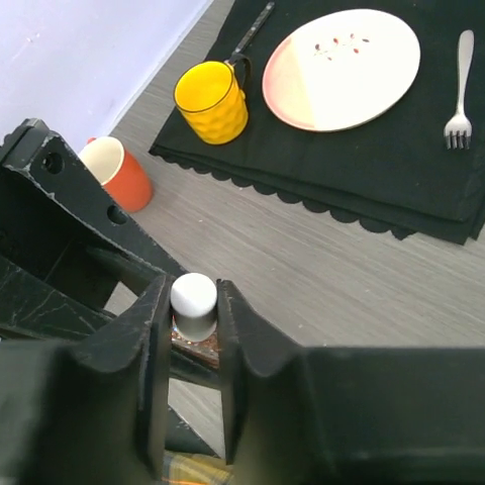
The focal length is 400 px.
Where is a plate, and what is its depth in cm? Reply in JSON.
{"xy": [348, 65], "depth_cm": 55.1}
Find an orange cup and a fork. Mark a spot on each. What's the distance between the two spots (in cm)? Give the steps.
Orange cup: pixel (114, 167), depth ≈ 55.8 cm
Fork: pixel (458, 130), depth ≈ 45.9 cm
Difference across the image ≈ 42.4 cm
Depth difference = 55.8 − 45.9 = 9.9 cm
Distance = √(difference across the image² + depth difference²) = √(42.4² + 9.9²) = 43.5 cm
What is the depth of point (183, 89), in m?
0.552
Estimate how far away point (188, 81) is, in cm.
55.4
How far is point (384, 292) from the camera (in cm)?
43.7
